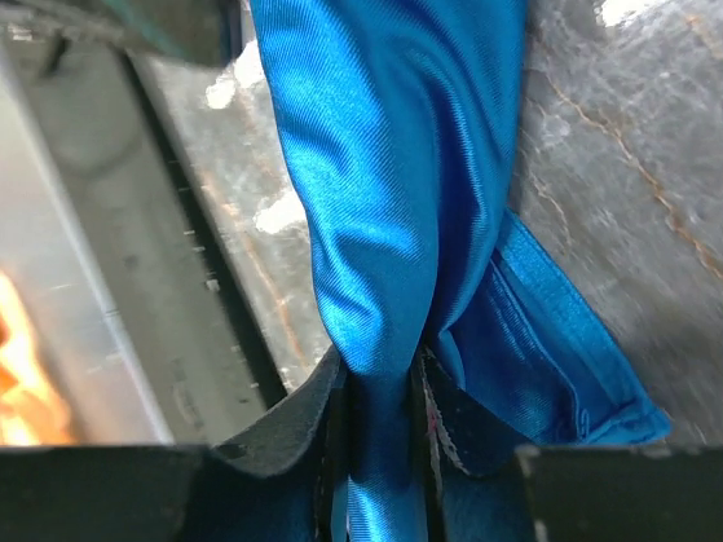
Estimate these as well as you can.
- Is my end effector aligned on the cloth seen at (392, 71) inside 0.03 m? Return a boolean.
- false
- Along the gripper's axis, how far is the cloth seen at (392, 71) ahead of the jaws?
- 14 mm in the pointing direction.
